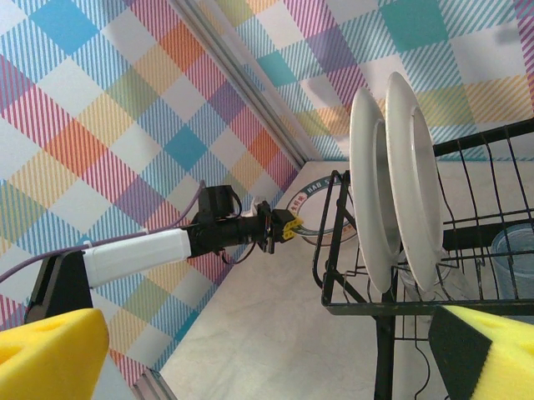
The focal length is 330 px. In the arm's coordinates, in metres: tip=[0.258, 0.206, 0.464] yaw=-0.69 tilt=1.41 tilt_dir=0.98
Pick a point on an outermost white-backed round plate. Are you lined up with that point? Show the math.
Outermost white-backed round plate: at (377, 227)
Going straight down, the gripper lands: below the picture
Error right in the picture: about 0.026 m
Error up in the picture: about 0.148 m
Picture right, in the arm's axes = (cos(yaw), sin(yaw)) = (cos(-0.69), sin(-0.69)) = (0.771, -0.637)
Picture up, in the arm's axes = (-sin(yaw), cos(yaw)) = (0.637, 0.771)
Move = error right * picture right + error up * picture up = 0.026 * (0.771, -0.637) + 0.148 * (0.637, 0.771) = (0.114, 0.098) m
Goal = tip + move = (0.258, 0.206) + (0.114, 0.098) = (0.372, 0.304) m
Distance to move = sqrt(0.114^2 + 0.098^2) = 0.150 m
Lined up (within 0.02 m)? 0.150 >= 0.02, so no
